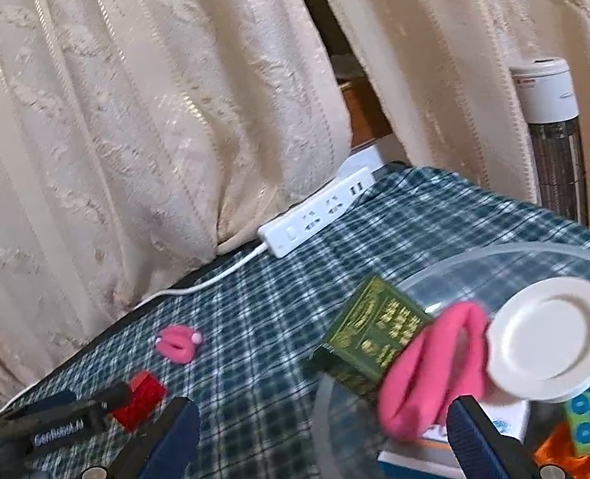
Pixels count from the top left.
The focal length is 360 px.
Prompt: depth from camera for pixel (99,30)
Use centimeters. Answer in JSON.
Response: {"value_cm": 38.2}

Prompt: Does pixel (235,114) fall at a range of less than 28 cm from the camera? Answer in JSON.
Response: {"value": false}

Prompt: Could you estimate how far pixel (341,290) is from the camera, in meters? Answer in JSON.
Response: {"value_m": 0.352}

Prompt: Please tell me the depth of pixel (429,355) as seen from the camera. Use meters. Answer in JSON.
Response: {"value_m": 0.164}

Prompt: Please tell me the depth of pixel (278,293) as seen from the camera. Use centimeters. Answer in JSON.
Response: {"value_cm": 41.1}

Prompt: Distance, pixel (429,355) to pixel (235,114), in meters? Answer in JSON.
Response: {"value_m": 0.476}

